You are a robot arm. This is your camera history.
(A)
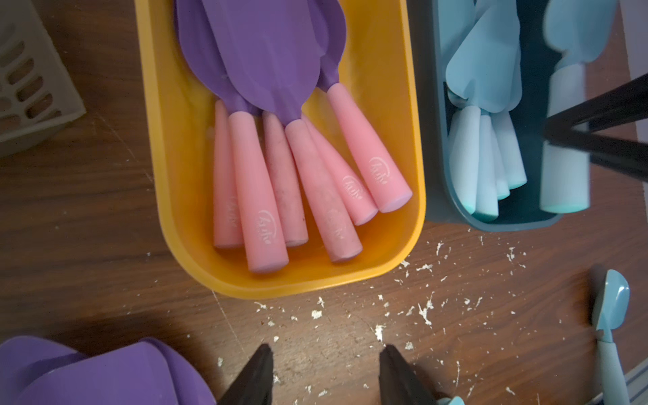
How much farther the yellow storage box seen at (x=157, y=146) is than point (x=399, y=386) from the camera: 4.7 cm.
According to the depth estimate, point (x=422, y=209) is 16.1 cm from the camera.
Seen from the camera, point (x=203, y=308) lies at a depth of 17.5 cm.
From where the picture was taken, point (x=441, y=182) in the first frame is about 18.4 cm away.
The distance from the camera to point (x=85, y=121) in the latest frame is 15.7 cm.
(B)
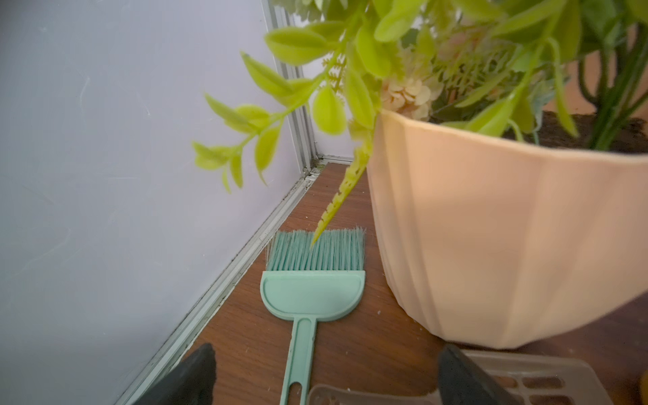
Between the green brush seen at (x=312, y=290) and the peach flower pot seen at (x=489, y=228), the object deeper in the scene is the green brush.
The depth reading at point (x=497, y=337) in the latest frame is 16.2 cm.
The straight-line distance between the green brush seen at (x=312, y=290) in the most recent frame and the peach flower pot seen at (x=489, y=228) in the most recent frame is 19.1 cm.
